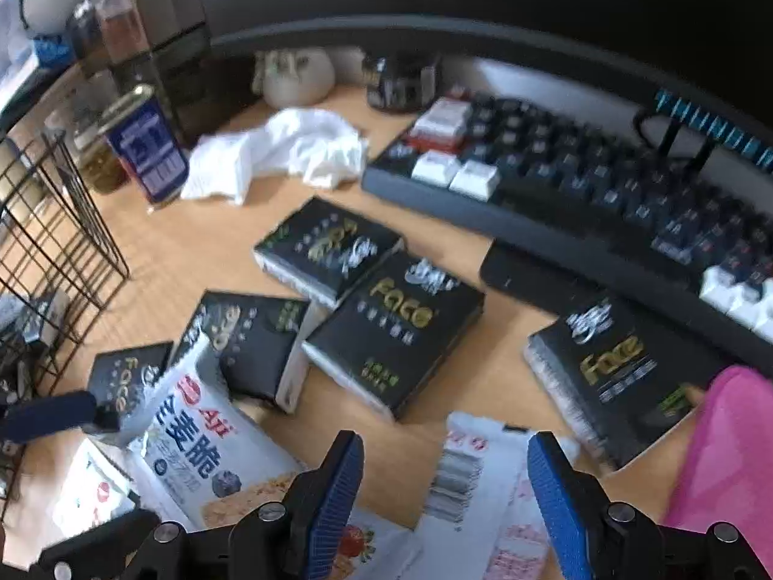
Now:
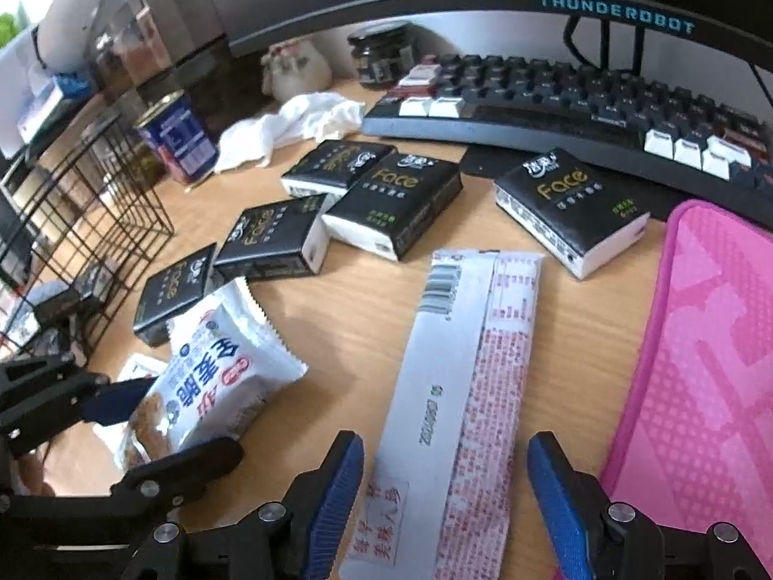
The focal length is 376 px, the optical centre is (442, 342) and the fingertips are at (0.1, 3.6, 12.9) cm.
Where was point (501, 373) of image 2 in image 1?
out of view
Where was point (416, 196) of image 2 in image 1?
[426, 343]
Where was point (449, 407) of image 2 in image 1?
out of view
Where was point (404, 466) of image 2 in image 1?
out of view
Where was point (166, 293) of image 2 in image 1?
[114, 400]
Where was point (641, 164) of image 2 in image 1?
[692, 313]
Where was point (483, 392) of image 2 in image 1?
out of view
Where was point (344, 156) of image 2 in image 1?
[336, 240]
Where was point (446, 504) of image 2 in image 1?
out of view
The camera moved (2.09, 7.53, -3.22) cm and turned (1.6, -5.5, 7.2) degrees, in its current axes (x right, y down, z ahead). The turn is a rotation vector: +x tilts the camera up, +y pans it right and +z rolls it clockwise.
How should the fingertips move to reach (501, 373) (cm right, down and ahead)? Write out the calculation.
Same point in image 1: out of view, so can't triangulate
Depth ≈ 13.0 cm
Right of the camera = (x − centre x) × depth ÷ focal length = (501 − 442) × 13.0 ÷ 376 = 2.0 cm
Down from the camera = (y − centre y) × depth ÷ focal length = (373 − 342) × 13.0 ÷ 376 = 1.1 cm
From the fingertips = (right, down, depth) − fingertips = (2.0, 1.1, 13.0) − (0.1, 3.6, 12.9) = (1.9, -2.5, 0.1) cm
Would the fingertips close on that exact spot? no
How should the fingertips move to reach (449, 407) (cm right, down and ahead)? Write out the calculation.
Same point in image 1: out of view, so can't triangulate
Depth ≈ 12.7 cm
Right of the camera = (x − centre x) × depth ÷ focal length = (449 − 442) × 12.7 ÷ 376 = 0.2 cm
Down from the camera = (y − centre y) × depth ÷ focal length = (407 − 342) × 12.7 ÷ 376 = 2.2 cm
From the fingertips = (right, down, depth) − fingertips = (0.2, 2.2, 12.7) − (0.1, 3.6, 12.9) = (0.1, -1.4, -0.2) cm
Would the fingertips close on that exact spot? maybe
